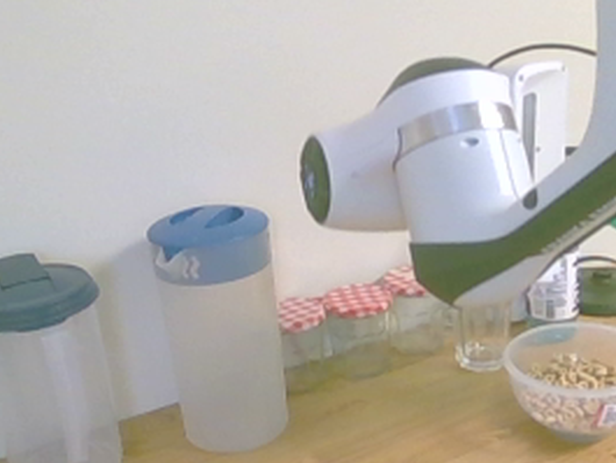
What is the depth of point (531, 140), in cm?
81.0
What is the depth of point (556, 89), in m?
0.812
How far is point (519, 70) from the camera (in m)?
0.778
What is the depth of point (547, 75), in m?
0.803
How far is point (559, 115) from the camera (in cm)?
81.9
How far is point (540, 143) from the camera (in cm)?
81.3
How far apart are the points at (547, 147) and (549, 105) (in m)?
0.036
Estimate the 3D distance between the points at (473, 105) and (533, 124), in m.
0.183
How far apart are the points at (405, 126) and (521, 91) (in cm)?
18.1
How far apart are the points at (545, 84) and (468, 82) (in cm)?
18.7
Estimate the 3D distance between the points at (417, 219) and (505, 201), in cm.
6.5
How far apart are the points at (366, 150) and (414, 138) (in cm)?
4.3
